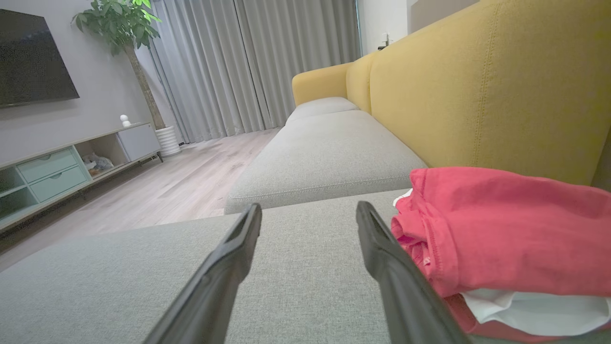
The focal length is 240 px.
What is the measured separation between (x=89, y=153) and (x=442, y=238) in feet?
10.156

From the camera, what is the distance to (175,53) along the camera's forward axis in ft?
10.815

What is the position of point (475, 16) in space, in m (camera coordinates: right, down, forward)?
(0.343, -0.355, 0.456)

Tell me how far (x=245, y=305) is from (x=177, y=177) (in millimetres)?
2194

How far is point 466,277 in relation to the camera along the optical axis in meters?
0.168

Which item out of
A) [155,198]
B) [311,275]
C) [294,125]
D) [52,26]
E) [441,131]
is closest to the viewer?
[311,275]

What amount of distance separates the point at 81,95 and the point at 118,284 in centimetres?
302.7

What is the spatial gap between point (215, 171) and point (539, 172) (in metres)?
2.068

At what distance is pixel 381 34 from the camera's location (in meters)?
2.095

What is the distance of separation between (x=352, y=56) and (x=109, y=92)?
9.948 feet

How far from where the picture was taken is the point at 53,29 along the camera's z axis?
203.1 cm

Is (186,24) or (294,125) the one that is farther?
(186,24)

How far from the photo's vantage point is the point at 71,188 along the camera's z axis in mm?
1792

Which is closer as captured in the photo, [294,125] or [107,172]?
[294,125]

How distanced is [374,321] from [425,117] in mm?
643

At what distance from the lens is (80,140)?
6.232 feet

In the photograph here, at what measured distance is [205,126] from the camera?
368.7 cm

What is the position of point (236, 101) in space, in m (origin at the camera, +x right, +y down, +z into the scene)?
(-1.044, -1.351, 3.529)

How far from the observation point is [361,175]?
57.8cm

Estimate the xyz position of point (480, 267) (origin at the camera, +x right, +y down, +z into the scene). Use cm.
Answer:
(12.9, 5.6, 17.0)

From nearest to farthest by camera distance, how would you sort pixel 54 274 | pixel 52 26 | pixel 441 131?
1. pixel 54 274
2. pixel 441 131
3. pixel 52 26

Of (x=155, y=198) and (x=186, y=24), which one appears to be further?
(x=186, y=24)

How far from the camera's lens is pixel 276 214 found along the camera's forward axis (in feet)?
1.341
